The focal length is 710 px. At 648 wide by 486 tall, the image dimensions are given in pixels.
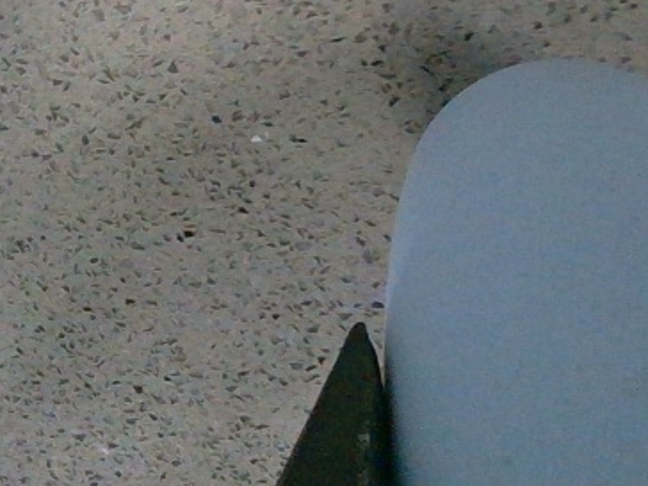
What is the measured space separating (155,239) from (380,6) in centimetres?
8.3

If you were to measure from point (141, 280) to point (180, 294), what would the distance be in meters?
0.01

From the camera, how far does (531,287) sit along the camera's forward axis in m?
0.07

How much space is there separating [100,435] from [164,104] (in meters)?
0.10

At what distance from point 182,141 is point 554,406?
13.3 cm

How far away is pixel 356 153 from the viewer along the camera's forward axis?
0.554 feet

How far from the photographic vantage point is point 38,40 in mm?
177

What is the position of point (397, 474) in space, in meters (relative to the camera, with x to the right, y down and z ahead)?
(0.008, 0.024, 0.076)

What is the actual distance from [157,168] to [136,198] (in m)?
0.01

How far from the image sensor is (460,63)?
0.519ft

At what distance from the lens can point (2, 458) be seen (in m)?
0.21

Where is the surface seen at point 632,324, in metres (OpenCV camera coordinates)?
(0.029, 0.008, 0.067)

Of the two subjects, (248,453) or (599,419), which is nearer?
(599,419)

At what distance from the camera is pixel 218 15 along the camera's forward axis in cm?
16.6

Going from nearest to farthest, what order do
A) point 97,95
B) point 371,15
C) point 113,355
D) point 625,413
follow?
1. point 625,413
2. point 371,15
3. point 97,95
4. point 113,355

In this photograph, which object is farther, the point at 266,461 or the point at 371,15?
the point at 266,461

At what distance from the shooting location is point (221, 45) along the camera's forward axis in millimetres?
169

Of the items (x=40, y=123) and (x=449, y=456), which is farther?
(x=40, y=123)

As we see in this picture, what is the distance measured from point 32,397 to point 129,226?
0.06 meters

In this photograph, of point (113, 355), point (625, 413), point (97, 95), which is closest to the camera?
point (625, 413)

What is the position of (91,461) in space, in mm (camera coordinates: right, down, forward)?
(-68, 64, 209)

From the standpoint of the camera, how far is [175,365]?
19.7 centimetres

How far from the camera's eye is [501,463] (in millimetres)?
65
